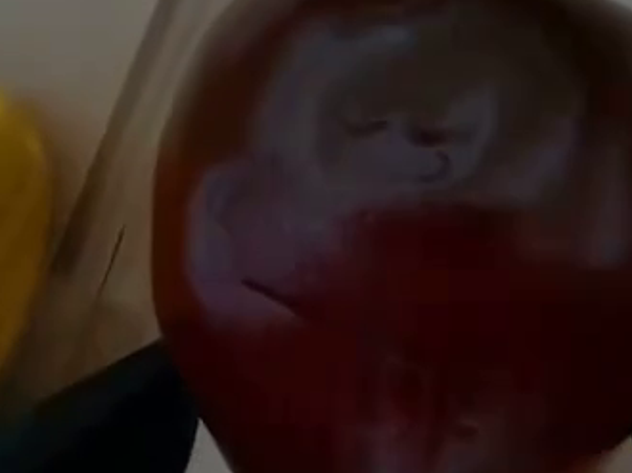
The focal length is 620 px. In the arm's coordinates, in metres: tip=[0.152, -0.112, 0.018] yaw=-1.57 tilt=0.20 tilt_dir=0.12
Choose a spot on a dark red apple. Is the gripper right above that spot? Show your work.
Dark red apple: pixel (433, 267)
Going straight down, the gripper lands at: (418, 361)
Error right in the image ≈ -0.001 m
Error up in the image ≈ 0.024 m
Image right, in the arm's axes = (cos(yaw), sin(yaw)) = (cos(-1.57), sin(-1.57)) = (0.001, -1.000)
Image up, in the arm's axes = (-sin(yaw), cos(yaw)) = (1.000, 0.001)
Move = error right * image right + error up * image up = -0.001 * (0.001, -1.000) + 0.024 * (1.000, 0.001) = (0.024, 0.001) m
Target = tip + move = (0.152, -0.112) + (0.024, 0.001) = (0.176, -0.111) m
Distance to move = sqrt(0.024^2 + 0.001^2) = 0.024 m
Lined up (within 0.02 m)? 0.024 >= 0.02, so no
